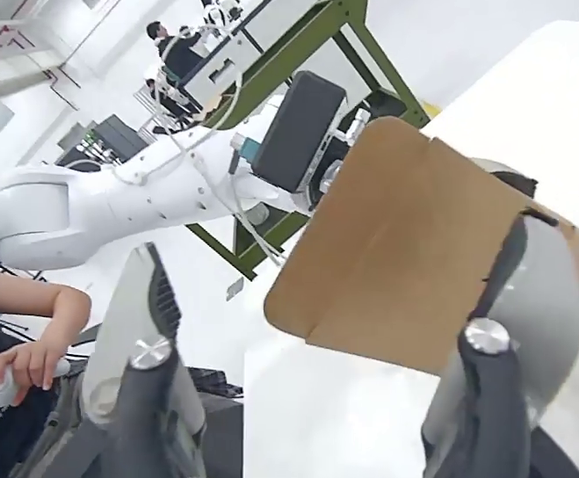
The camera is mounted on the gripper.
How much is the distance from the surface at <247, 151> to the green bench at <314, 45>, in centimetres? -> Best guess: 79.8 cm.
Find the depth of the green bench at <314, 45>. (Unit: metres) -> 0.948 m or so.
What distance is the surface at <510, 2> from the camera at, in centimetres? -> It's roughly 209.9 cm from the lens.
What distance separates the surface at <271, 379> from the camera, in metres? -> I'd say 0.490 m.
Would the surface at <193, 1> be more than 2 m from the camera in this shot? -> Yes.
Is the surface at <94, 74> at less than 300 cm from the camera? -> No.
